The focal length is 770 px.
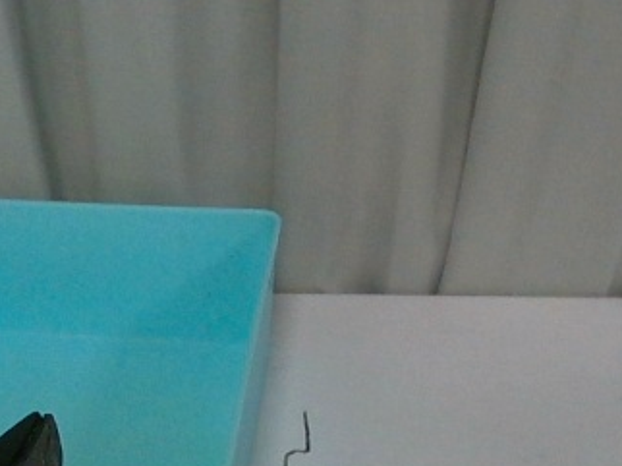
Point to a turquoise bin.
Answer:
(99, 267)

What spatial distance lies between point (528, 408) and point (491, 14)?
0.24 meters

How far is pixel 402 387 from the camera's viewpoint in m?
0.50

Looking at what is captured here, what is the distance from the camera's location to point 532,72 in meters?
0.48

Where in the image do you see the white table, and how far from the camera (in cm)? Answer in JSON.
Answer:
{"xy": [541, 441], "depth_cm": 46.2}

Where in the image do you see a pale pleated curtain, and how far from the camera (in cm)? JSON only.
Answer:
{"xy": [445, 14], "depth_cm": 47.1}

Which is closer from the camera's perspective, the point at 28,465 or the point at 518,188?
the point at 28,465

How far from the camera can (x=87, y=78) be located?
496 millimetres

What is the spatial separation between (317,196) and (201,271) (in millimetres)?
99

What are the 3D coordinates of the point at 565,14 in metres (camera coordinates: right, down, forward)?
(0.149, -0.128, 0.461)

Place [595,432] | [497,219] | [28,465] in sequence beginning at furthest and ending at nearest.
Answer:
[497,219] → [595,432] → [28,465]

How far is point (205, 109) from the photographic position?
20.14 inches

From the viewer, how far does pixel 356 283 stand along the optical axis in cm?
58.7

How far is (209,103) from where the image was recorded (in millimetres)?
511

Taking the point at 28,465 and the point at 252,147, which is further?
the point at 252,147

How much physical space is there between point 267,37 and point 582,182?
9.22 inches

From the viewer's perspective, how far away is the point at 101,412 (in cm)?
46.8

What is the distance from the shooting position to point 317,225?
555mm

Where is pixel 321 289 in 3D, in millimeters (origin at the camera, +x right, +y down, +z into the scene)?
(8, 43, 588)

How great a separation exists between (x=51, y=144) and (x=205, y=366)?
187mm
